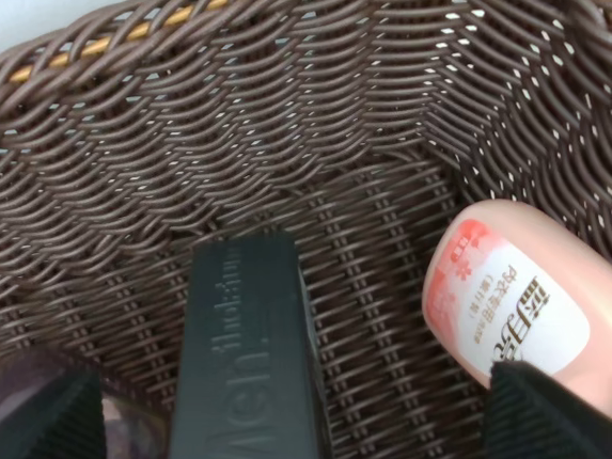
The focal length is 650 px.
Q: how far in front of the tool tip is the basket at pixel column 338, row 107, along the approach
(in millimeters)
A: 122 millimeters
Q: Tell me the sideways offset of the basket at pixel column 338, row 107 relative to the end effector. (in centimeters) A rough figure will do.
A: 2 centimeters to the right
